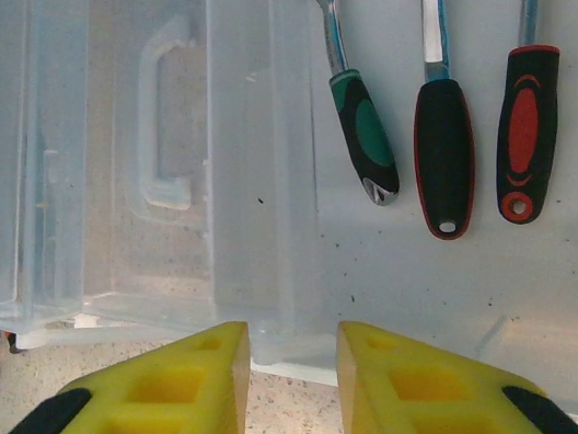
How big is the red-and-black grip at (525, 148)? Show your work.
Physical size ≈ 6.7 cm
Edges: (517, 222), (537, 45)
Size in the image = sqrt((537 - 517)^2 + (222 - 45)^2) = 178 px
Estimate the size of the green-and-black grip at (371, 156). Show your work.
Physical size ≈ 6.5 cm
Edges: (340, 72), (389, 202)
Size in the image = sqrt((389 - 340)^2 + (202 - 72)^2) = 139 px
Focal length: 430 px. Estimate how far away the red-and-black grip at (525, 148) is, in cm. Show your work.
Distance from the camera = focal length * physical size / size in the image = 430 * 6.7 / 178 = 16.2 cm
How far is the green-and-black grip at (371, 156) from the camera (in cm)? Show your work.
Distance from the camera = focal length * physical size / size in the image = 430 * 6.5 / 139 = 20.1 cm
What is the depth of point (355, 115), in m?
0.200
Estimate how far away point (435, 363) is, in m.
0.070
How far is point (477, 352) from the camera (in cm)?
18.0
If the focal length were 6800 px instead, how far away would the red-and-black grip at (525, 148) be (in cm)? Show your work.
Distance from the camera = focal length * physical size / size in the image = 6800 * 6.7 / 178 = 256.0 cm
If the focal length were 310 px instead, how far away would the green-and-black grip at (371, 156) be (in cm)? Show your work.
Distance from the camera = focal length * physical size / size in the image = 310 * 6.5 / 139 = 14.5 cm
